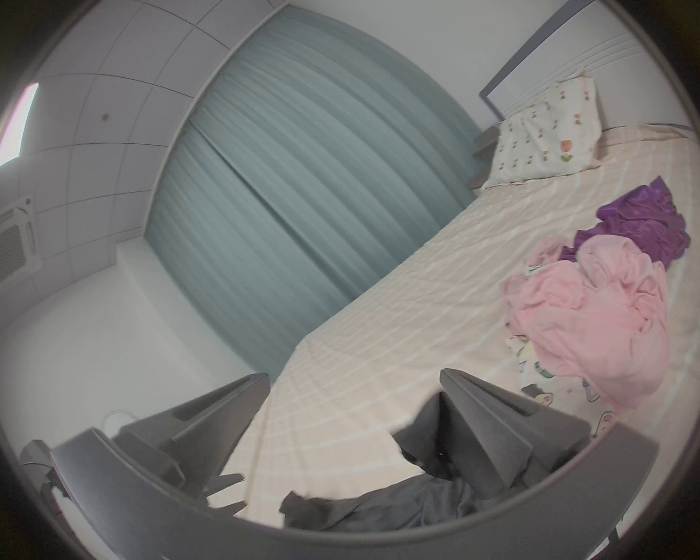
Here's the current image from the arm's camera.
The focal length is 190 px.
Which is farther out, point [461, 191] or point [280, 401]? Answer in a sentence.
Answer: That would be point [461, 191].
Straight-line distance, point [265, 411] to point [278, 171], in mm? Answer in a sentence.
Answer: They're about 1608 mm apart.
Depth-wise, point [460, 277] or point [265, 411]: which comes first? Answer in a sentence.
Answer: Point [460, 277] is the nearer one.
